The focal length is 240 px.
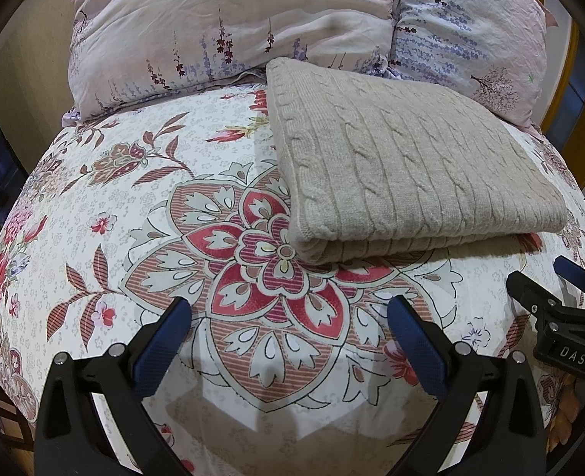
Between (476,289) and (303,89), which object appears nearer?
(476,289)

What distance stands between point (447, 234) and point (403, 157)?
0.047 m

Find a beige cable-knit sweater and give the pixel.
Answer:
(407, 168)

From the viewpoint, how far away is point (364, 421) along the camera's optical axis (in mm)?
83

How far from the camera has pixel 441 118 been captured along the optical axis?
13.2 cm

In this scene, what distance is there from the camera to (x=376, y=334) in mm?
107

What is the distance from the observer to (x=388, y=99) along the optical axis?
138mm

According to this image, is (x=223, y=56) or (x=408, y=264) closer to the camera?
(x=408, y=264)

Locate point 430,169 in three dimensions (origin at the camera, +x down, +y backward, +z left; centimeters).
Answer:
(-3.6, -10.8, -7.4)

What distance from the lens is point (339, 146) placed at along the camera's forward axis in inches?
4.34

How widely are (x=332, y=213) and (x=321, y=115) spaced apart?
0.064m

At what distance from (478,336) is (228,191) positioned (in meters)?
0.191

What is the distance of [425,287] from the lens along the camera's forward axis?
0.396ft

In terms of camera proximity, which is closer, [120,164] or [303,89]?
[303,89]

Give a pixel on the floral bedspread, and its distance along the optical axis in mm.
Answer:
[138, 214], 149 mm

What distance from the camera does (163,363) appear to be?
2.96 inches

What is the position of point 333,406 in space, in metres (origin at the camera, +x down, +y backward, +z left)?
(0.078, -0.089, -0.019)

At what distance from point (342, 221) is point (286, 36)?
0.883ft

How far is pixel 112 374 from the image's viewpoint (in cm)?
4.9
